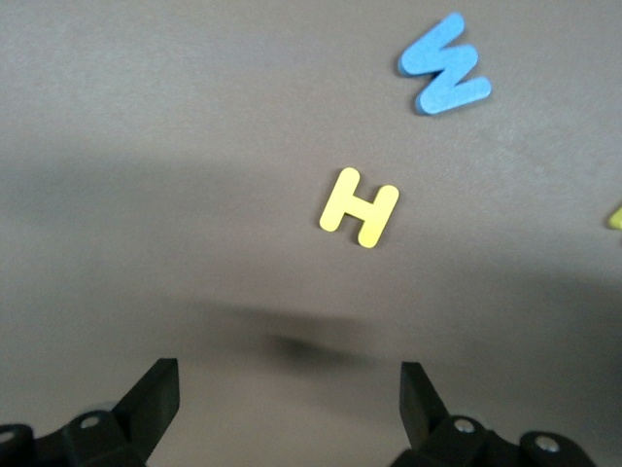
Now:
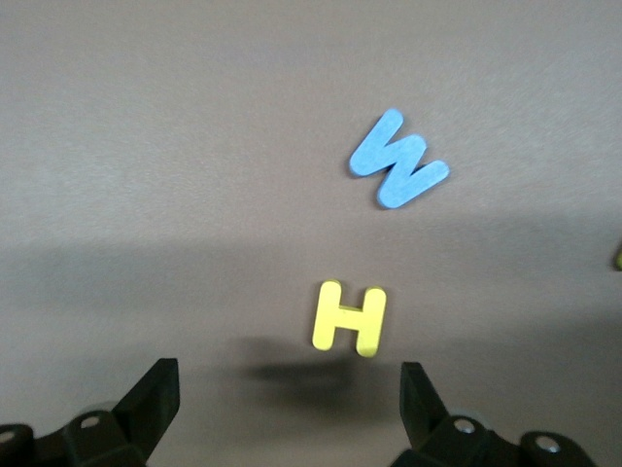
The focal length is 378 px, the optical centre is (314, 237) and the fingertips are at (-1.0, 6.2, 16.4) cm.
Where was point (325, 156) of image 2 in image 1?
[378, 46]
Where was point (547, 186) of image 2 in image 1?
[573, 133]
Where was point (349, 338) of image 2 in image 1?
[354, 226]
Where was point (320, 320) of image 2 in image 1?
[331, 203]
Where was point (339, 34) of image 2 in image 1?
out of view
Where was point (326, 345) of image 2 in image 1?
[331, 228]
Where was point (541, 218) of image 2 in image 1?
[558, 162]
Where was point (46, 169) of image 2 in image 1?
out of view
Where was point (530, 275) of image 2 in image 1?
[532, 213]
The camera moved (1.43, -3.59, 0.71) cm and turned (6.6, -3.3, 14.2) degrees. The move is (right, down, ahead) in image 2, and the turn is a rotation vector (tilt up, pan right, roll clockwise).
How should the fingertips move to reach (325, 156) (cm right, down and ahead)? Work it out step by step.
Match in image 1: (378, 46)
Lens distortion: small
Without the rotation = (378, 46) rotated by (-6.6, 3.3, -14.2) degrees = (355, 84)
Disparity in y = 84 - 156 = -72 px
Pixels from centre = 84 - 237 = -153 px
Depth = (focal length · move down - pixels from centre · move ahead) / disparity = (378 · (-3.59) - (-153) · 0.71) / (-72) = (-1357.02 - (-108.63)) / (-72) = -1248.39 / (-72) = 17.3 cm
Right of the camera = (x - centre x) · depth / focal length = (325 - 314) · 17.3 / 378 = 0.5 cm
Down from the camera = (y - centre y) · depth / focal length = (156 - 237) · 17.3 / 378 = -3.7 cm
From the fingertips = (right, down, depth) - fingertips = (0.5, -3.7, 17.3) - (-1.0, 6.2, 16.4) = (1.5, -9.9, 0.9) cm
Is that point where the fingertips would close? no
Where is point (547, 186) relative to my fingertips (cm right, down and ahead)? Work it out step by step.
Match in image 1: (573, 133)
Lens distortion: small
Without the rotation = (573, 133) rotated by (-6.6, 3.3, -14.2) degrees = (567, 112)
Disparity in y = 112 - 186 = -74 px
Pixels from centre = 112 - 237 = -125 px
Depth = (focal length · move down - pixels from centre · move ahead) / disparity = (378 · (-3.59) - (-125) · 0.71) / (-74) = (-1357.02 - (-88.75)) / (-74) = -1268.27 / (-74) = 17.1 cm
Right of the camera ≈ 10.7 cm
Down from the camera ≈ -2.4 cm
From the fingertips = (right, down, depth) - fingertips = (10.7, -2.4, 17.1) - (-1.0, 6.2, 16.4) = (11.7, -8.6, 0.7) cm
Is that point where the fingertips would close? no
